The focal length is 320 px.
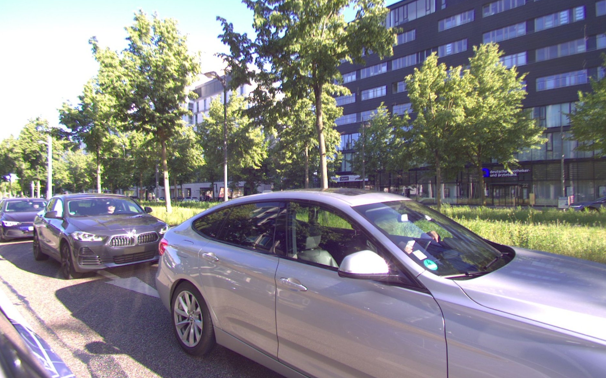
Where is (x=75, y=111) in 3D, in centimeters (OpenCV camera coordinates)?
(-1578, -523, 2206)

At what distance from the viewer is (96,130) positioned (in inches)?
823

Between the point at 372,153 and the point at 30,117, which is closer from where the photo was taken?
the point at 372,153

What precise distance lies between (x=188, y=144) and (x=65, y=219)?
3250 cm

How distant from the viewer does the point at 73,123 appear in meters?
21.8

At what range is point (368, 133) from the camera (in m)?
33.4

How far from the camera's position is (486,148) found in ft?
91.7

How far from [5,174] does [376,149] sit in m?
48.6

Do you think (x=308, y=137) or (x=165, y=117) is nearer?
(x=165, y=117)

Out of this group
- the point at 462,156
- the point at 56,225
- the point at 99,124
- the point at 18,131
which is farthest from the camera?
the point at 18,131

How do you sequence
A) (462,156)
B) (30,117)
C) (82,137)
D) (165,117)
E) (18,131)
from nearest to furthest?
1. (165,117)
2. (82,137)
3. (462,156)
4. (30,117)
5. (18,131)

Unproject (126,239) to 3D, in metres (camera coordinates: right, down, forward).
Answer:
(-3.23, 0.89, 5.84)

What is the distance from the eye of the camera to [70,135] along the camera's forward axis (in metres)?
22.3

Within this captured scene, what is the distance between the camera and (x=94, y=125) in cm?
2420

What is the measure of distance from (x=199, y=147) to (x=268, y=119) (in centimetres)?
2901

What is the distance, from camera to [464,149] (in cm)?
2638

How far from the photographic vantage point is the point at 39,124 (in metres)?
35.8

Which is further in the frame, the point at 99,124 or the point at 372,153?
the point at 372,153

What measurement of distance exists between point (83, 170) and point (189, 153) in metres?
38.2

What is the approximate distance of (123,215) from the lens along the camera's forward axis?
22.3 ft

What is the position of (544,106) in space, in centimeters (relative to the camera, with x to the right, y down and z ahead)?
(2645, -879, 3593)

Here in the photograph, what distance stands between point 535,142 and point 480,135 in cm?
1428

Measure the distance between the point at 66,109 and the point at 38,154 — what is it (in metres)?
18.1
